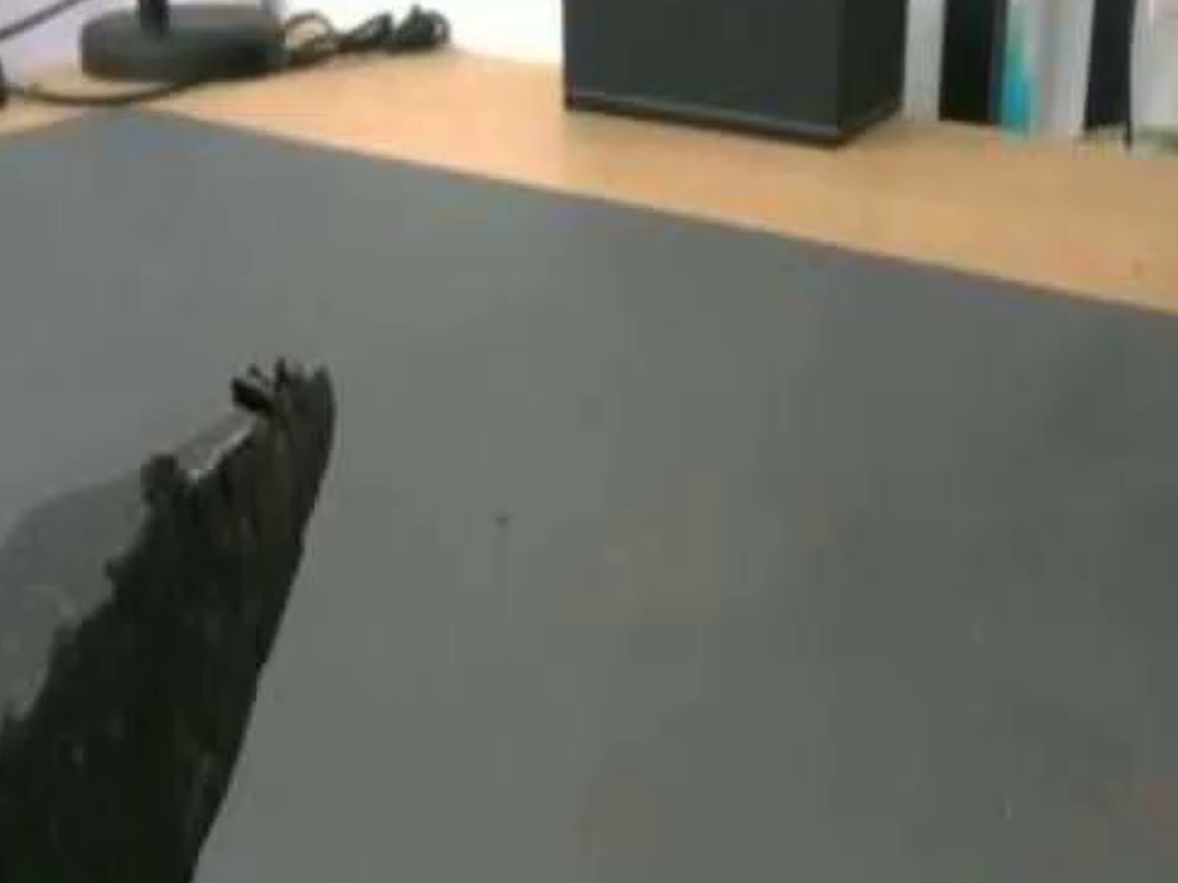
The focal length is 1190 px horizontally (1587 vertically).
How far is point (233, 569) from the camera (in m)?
0.104
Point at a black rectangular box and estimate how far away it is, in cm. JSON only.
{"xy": [709, 15], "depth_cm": 74.4}
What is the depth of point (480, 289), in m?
0.522
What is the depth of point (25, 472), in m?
0.384
